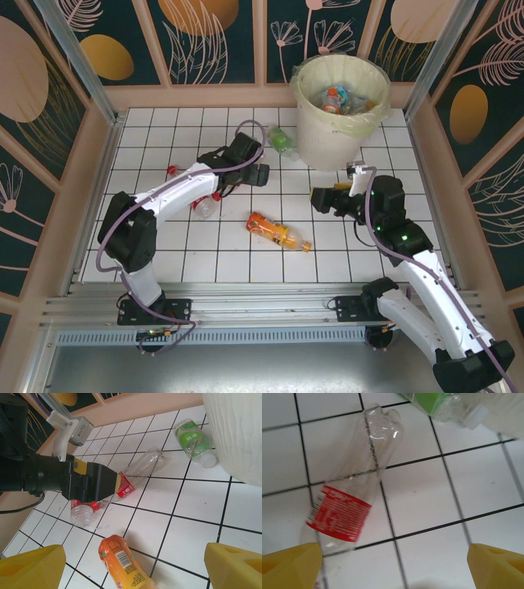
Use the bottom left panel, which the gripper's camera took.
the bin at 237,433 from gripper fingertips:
24.1 centimeters
